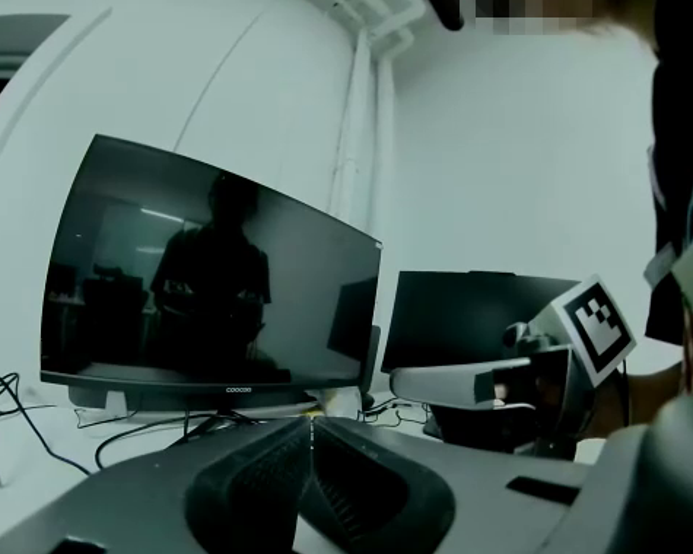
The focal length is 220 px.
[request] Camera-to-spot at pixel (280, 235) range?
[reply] ~37.7 cm
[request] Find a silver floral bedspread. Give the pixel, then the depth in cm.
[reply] silver floral bedspread not found
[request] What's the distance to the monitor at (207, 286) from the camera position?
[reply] ~28.5 cm
